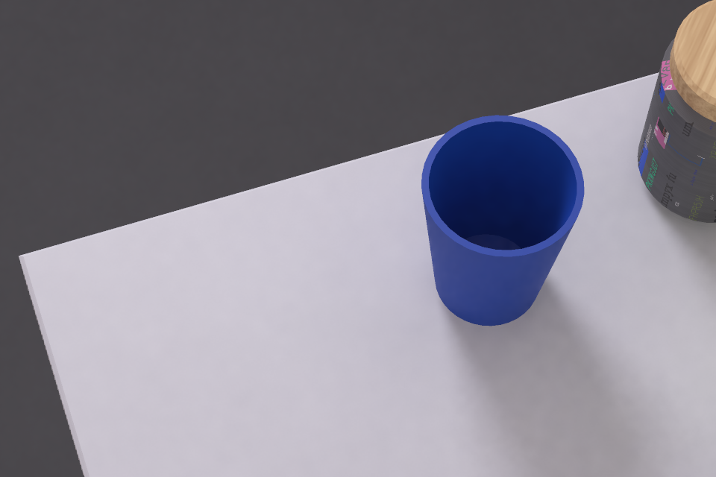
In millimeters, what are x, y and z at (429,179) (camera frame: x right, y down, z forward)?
(29, -24, 819)

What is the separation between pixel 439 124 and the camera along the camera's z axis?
1.755m

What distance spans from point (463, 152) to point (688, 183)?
10.6cm

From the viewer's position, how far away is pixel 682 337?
876mm

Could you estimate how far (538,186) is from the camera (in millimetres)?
852

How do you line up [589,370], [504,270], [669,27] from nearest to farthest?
[504,270], [589,370], [669,27]

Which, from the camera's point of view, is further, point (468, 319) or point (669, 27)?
point (669, 27)

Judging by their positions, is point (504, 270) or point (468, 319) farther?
point (468, 319)

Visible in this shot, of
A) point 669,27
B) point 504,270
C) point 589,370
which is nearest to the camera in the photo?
point 504,270

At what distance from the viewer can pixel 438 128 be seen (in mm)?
1754

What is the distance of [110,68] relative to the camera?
1777mm

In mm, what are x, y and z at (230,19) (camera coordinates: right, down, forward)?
(-115, -196, 1803)

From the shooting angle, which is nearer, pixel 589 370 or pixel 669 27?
pixel 589 370

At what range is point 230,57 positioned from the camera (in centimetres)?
178.5

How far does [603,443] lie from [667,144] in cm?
13.1

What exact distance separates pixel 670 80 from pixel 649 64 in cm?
95.7

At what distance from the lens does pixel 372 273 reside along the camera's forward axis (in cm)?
88.8

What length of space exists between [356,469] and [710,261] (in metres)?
0.187

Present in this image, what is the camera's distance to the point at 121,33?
5.887 feet

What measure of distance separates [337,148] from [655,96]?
0.891 meters

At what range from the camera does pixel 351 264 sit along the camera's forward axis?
35.03 inches

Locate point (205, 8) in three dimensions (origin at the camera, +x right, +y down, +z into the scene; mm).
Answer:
(-137, -207, 1809)

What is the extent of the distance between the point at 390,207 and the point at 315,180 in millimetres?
37
